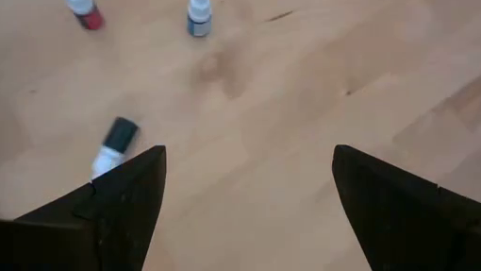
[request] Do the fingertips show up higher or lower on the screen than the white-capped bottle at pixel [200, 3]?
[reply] Lower.
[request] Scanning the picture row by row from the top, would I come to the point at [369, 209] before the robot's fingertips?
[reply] No.
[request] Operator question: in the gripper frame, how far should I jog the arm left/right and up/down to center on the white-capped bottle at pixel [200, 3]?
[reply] Left: 0.8 in, then up: 1.9 in.
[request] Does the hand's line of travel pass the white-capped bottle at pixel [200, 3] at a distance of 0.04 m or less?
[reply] No.
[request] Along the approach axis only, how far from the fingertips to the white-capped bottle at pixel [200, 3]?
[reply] 5.4 in.
